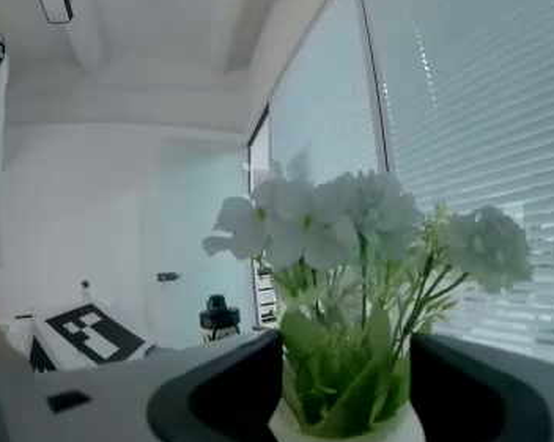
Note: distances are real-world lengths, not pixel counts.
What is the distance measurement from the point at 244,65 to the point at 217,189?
1.616 metres

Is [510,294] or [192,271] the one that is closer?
[510,294]

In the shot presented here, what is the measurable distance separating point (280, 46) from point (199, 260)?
1.992m

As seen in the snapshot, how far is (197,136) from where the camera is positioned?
2542 millimetres

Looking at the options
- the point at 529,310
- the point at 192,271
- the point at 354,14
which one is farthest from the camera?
the point at 192,271

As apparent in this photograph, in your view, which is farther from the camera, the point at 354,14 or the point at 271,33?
the point at 271,33

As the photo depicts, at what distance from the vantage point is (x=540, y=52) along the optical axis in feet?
0.616

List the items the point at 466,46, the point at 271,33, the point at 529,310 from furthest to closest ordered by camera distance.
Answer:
the point at 271,33 → the point at 466,46 → the point at 529,310

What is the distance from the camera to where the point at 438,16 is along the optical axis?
387mm

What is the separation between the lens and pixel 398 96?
1.787 feet

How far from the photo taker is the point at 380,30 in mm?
600

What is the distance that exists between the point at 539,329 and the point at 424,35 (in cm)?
73.4

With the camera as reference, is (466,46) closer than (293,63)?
Yes

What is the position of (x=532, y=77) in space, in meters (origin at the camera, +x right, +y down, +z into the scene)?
(0.415, -0.262, 0.214)

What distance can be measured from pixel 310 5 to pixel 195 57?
197.4cm

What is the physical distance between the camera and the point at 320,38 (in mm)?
1000

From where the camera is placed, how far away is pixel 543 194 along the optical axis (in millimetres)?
224

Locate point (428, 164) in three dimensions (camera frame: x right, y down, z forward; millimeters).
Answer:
(344, -136, 465)

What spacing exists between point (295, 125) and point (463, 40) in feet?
3.226

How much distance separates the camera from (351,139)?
0.765m

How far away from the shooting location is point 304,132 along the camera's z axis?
1.151 meters

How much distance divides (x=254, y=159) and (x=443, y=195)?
225.9cm

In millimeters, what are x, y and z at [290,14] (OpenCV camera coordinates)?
(-10, -1457, 1417)
